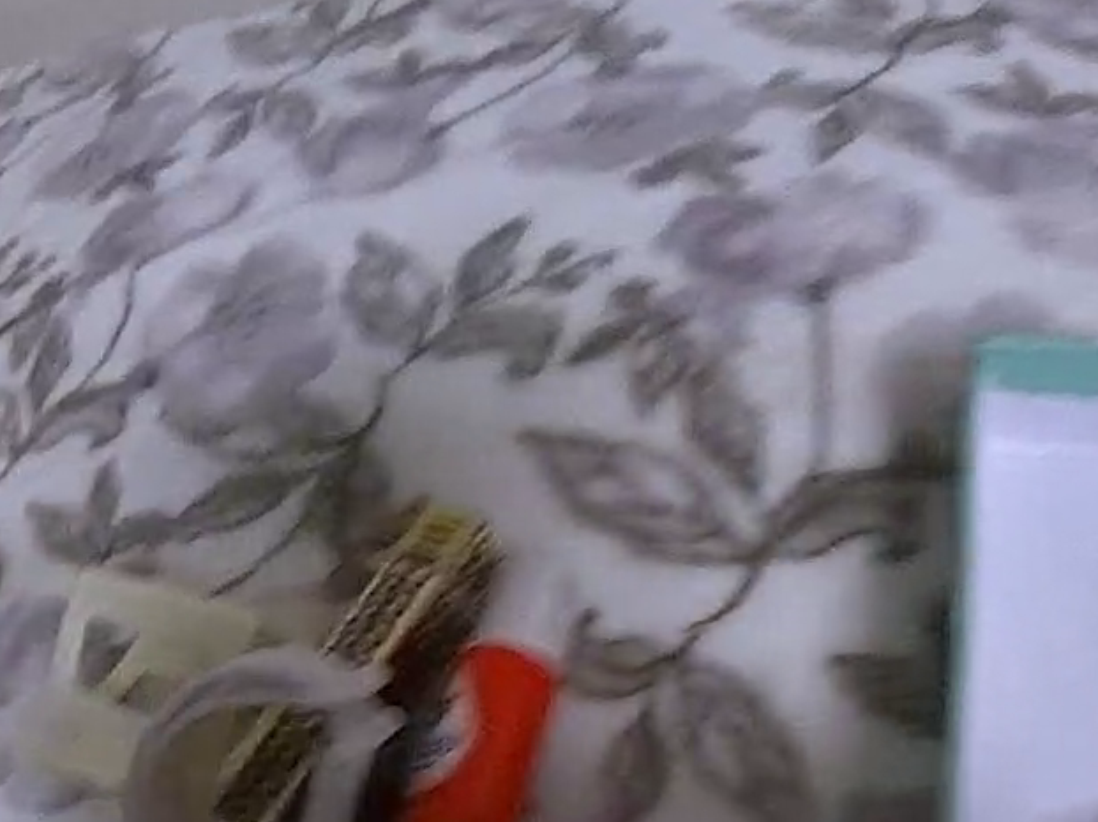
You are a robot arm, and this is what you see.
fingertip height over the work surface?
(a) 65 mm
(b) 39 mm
(a)
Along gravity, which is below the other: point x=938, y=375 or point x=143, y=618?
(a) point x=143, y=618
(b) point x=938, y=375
(b)
